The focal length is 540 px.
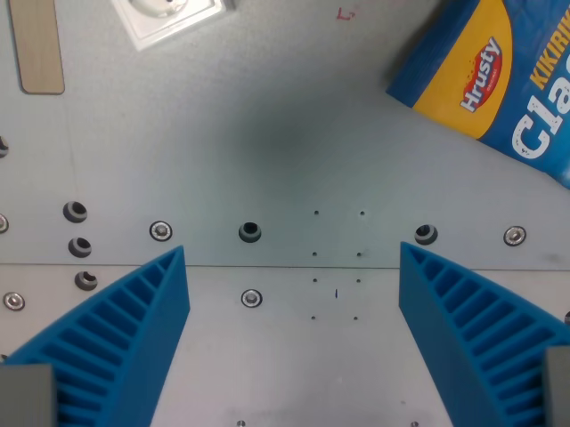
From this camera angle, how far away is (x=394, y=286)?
60.4 cm

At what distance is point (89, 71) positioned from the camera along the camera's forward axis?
1.603 ft

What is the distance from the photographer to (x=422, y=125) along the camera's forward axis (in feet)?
1.709

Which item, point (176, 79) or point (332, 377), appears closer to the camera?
point (176, 79)

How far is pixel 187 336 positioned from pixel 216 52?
32.5 centimetres

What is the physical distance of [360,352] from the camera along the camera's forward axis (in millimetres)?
645

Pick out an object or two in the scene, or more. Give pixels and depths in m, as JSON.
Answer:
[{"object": "bare grey metal plate", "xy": [285, 141], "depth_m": 0.524}, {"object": "light wooden strip", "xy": [40, 49], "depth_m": 0.478}, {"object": "white wall socket", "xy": [169, 19], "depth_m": 0.465}]

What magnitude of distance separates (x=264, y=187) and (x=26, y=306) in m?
0.302

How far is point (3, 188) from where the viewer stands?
53.9 centimetres

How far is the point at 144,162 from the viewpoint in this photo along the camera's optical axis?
53.0 cm

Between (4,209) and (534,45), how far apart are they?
0.513 m

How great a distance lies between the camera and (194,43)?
47.9cm

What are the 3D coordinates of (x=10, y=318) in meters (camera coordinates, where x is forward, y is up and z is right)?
(0.609, -0.111, -0.311)

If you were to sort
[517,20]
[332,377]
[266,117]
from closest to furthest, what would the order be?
1. [517,20]
2. [266,117]
3. [332,377]

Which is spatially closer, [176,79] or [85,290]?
[176,79]

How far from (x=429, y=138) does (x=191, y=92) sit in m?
0.233

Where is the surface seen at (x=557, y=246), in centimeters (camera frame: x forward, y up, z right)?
(58.7, -2.9, 29.1)

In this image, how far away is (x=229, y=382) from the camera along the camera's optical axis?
0.661 meters
